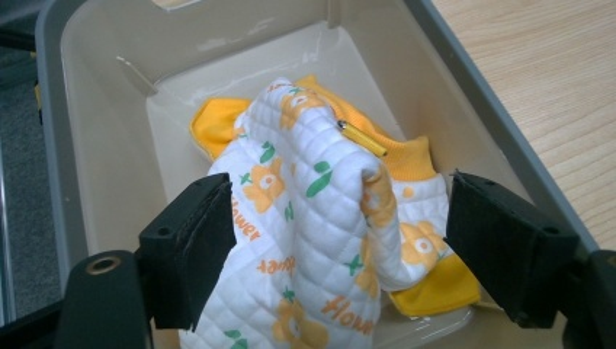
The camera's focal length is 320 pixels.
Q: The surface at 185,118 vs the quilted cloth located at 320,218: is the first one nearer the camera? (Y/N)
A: N
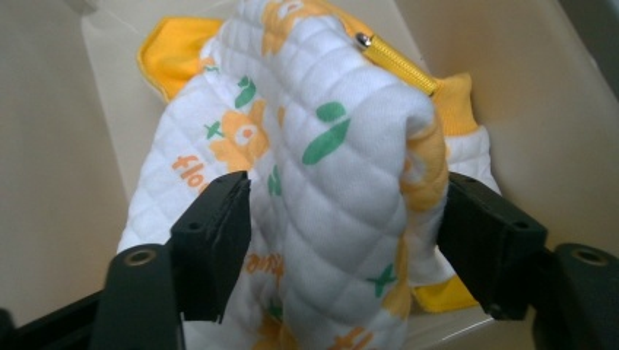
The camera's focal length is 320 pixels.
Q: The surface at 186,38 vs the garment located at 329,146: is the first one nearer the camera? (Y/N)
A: N
